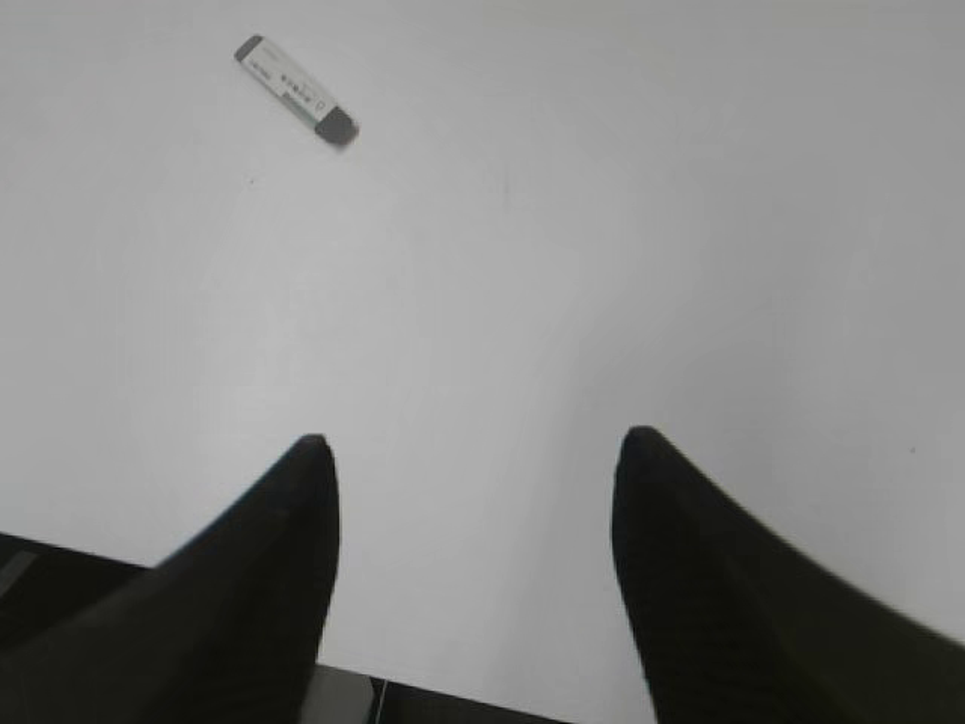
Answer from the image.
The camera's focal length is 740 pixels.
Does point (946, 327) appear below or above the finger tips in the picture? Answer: Above.
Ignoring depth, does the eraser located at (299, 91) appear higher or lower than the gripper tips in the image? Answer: Higher.
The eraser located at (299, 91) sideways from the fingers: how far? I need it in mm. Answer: Left 76 mm.
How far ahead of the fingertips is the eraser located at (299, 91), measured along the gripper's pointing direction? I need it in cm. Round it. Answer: Approximately 25 cm.
